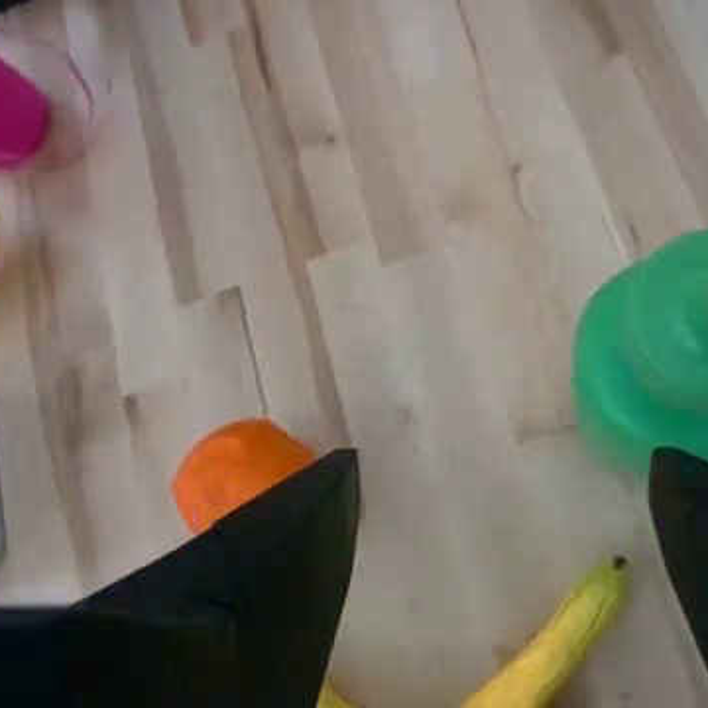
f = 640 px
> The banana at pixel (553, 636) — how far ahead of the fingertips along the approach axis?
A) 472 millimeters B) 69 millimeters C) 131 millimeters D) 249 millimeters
C) 131 millimeters
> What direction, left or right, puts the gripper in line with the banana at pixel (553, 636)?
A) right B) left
A) right
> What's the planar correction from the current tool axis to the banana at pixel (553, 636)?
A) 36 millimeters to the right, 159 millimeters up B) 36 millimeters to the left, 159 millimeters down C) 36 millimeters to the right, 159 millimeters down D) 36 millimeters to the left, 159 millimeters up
C) 36 millimeters to the right, 159 millimeters down
